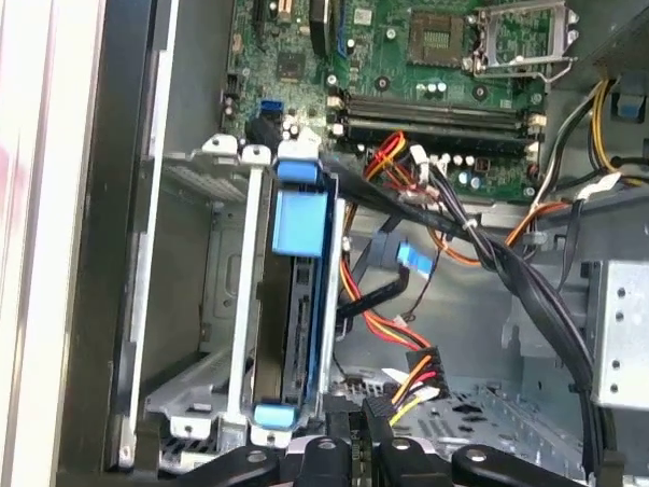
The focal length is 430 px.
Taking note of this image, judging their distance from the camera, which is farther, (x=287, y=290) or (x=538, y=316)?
(x=538, y=316)

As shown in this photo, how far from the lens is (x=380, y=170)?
26.6 cm

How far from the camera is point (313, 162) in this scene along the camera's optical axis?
18.7 cm

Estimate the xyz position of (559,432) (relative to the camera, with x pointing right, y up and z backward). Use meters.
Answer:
(0.141, -0.114, -0.251)

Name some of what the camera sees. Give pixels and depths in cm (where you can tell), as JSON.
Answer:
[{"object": "blue plug", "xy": [414, 259]}, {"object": "low grey cage", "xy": [202, 281], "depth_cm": 33.2}]

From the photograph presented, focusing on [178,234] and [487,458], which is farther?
[178,234]

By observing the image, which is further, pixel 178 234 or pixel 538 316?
pixel 178 234

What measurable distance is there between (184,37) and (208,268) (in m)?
0.169

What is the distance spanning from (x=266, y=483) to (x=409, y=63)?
0.312 m

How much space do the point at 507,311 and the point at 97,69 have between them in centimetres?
31.4

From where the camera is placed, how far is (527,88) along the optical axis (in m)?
0.326

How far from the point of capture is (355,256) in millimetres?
334

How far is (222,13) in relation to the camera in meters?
0.314

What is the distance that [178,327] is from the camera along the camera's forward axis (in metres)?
0.276

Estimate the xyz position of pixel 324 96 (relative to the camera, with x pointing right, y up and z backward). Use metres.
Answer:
(0.000, 0.113, -0.331)

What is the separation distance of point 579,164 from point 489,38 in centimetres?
12.0

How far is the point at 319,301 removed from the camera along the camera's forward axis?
0.196 metres

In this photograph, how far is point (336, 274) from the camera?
7.67 inches
